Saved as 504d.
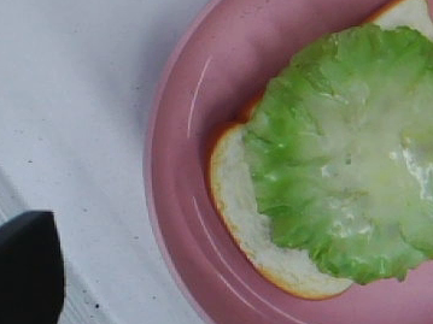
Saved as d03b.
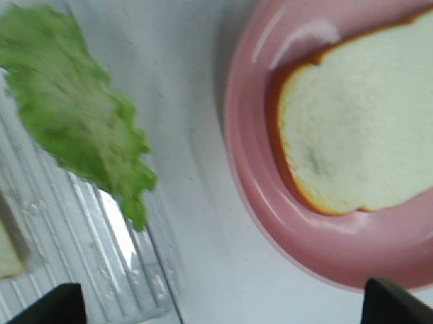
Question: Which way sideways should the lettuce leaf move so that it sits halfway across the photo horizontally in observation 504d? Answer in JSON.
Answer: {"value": "left"}

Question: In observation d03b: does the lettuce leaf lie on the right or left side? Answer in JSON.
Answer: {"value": "left"}

